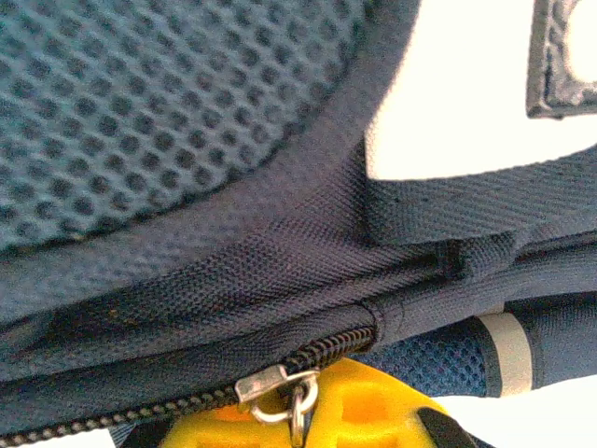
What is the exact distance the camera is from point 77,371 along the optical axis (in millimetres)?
66

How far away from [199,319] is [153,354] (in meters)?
0.010

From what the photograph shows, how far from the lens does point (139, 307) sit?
69 millimetres

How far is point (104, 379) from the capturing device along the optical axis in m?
0.066

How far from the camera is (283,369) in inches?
2.63

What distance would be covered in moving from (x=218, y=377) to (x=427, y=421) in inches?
1.44

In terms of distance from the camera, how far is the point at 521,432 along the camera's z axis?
18.9cm

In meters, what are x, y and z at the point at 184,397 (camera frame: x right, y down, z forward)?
(-0.020, 0.030, 0.063)

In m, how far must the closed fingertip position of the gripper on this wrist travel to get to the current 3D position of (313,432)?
0.037

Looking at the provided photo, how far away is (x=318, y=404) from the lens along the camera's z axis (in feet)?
0.212

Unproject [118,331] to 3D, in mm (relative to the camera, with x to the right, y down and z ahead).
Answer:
(-35, 21, 69)

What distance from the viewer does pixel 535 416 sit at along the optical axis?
0.188m

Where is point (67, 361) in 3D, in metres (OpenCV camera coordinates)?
(-0.042, 0.025, 0.065)

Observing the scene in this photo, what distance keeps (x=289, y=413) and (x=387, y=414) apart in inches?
0.67

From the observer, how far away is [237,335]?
0.238 feet

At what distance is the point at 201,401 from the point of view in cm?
6.3

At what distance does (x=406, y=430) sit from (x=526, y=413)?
17.5 cm

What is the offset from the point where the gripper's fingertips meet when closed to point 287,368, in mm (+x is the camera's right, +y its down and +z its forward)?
(-3, -9, -27)
